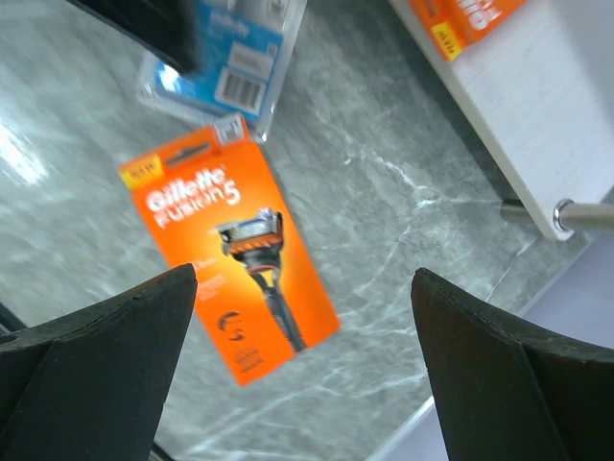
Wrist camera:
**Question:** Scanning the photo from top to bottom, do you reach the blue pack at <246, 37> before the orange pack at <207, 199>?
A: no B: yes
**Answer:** B

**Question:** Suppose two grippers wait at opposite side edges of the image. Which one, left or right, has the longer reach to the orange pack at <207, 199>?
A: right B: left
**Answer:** A

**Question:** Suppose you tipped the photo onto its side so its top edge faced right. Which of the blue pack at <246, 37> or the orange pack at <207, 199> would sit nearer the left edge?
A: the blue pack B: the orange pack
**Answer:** B

